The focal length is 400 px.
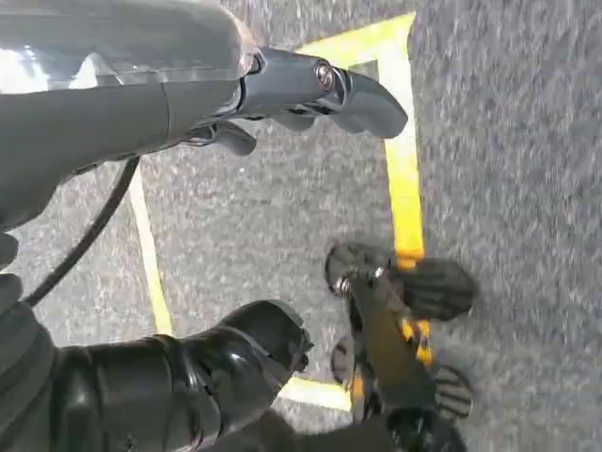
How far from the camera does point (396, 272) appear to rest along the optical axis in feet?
2.14

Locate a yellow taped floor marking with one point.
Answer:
[403, 160]

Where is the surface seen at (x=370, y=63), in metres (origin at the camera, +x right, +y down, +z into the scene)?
(0.107, -0.253, 0.626)

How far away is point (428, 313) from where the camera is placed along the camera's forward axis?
639 millimetres

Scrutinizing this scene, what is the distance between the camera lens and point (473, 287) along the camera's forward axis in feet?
2.05

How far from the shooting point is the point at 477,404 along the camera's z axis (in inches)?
26.29

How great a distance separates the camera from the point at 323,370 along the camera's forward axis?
79.3cm

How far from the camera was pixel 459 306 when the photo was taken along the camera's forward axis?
24.63 inches

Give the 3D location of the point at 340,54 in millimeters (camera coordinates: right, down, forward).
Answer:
(63, -271, 635)

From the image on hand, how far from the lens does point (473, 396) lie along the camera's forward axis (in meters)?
0.67

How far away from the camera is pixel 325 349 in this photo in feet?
2.55
